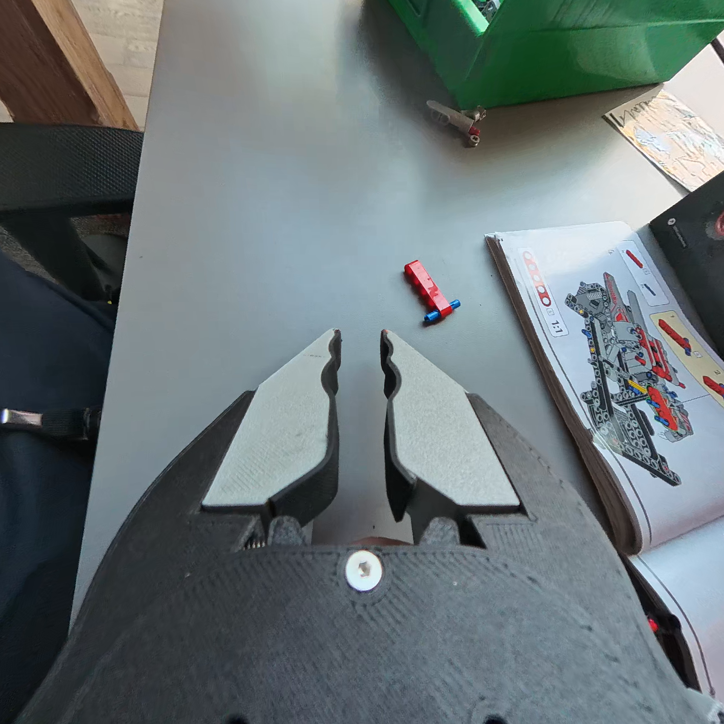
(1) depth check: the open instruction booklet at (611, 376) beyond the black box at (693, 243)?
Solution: no
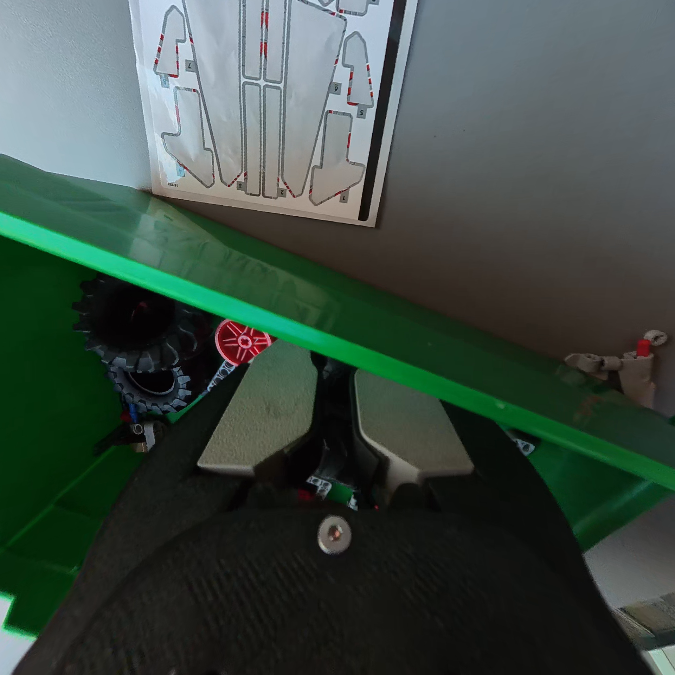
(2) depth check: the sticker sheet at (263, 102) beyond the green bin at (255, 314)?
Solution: yes
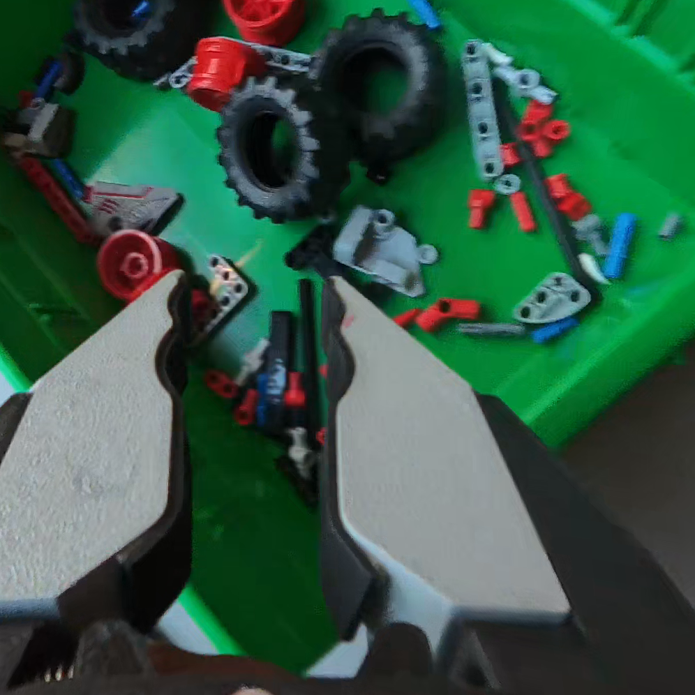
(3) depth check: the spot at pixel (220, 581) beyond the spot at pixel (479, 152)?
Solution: no
